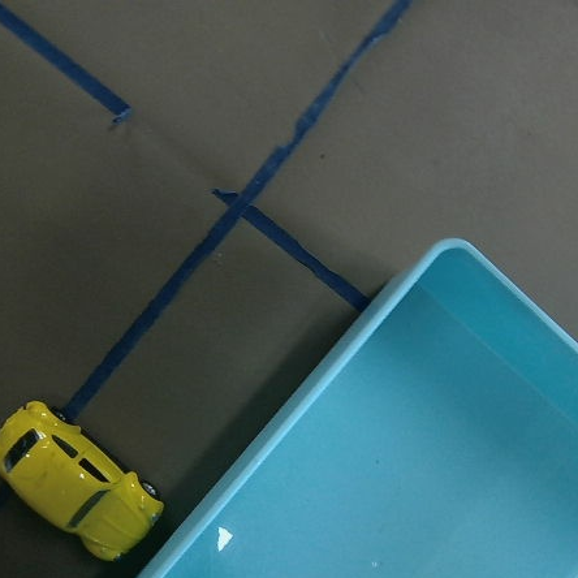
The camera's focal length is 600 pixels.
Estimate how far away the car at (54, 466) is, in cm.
34.9
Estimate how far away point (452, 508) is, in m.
0.394
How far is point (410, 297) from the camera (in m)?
0.391
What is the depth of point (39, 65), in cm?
37.3
